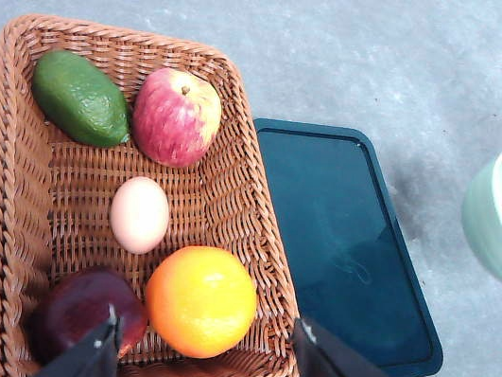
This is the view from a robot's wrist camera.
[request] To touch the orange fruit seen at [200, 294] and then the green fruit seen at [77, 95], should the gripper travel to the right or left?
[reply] left
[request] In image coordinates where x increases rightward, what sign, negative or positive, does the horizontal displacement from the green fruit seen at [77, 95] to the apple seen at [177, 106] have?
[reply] positive
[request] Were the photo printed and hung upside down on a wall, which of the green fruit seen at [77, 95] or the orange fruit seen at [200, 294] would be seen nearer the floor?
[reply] the green fruit
